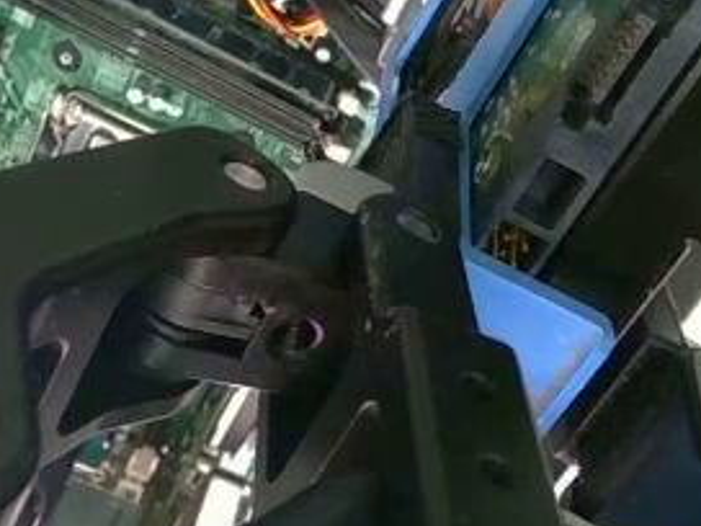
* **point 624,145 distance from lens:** 13.0 cm
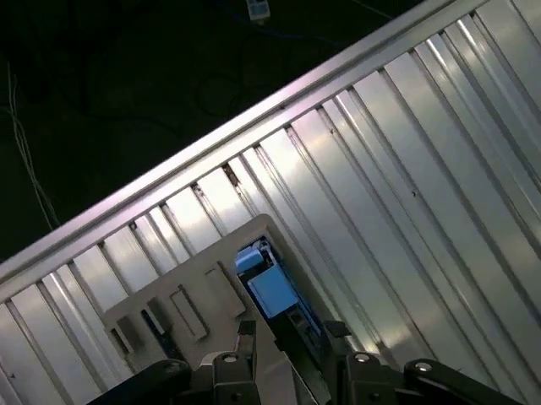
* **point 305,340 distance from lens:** 20.6 cm
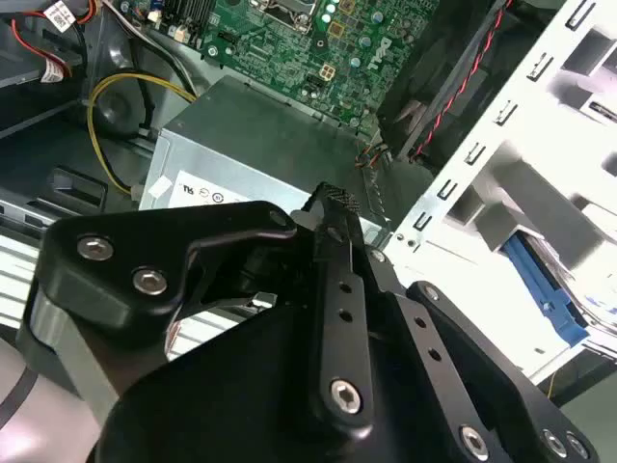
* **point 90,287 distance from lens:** 6.7 cm
